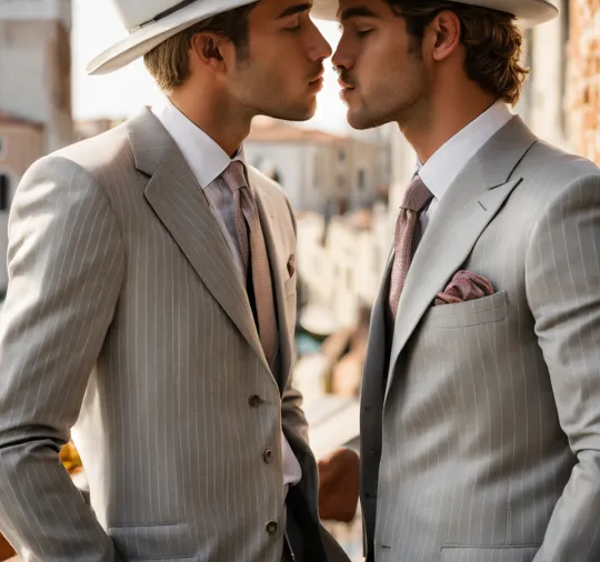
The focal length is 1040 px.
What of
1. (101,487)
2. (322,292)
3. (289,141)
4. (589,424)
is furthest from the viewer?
(289,141)

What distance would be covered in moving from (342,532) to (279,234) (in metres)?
9.24

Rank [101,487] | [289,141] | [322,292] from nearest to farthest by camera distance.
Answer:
[101,487] < [322,292] < [289,141]

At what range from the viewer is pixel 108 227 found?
5.49 ft

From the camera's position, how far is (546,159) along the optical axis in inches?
66.6

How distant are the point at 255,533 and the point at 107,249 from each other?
55 centimetres

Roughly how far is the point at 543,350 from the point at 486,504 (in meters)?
0.27

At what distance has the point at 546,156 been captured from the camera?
5.59ft

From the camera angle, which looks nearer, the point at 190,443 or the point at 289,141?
the point at 190,443

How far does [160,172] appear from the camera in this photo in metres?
1.80

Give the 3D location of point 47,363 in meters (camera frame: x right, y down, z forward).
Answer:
(-0.39, 0.13, 1.60)

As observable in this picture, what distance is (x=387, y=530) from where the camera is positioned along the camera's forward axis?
69.9 inches

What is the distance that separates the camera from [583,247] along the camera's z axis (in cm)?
152

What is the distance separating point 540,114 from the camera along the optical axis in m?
6.33

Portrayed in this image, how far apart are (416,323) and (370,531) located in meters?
0.48

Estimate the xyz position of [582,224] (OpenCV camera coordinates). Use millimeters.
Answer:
(418, -83, 1534)

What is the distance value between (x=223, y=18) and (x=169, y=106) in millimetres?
196

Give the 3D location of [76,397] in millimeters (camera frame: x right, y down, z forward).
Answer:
(-351, 182, 1642)

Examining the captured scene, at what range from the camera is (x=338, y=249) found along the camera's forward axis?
115ft

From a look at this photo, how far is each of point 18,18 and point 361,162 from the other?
1933 cm

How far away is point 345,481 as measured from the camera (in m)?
2.62

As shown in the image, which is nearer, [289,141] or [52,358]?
[52,358]
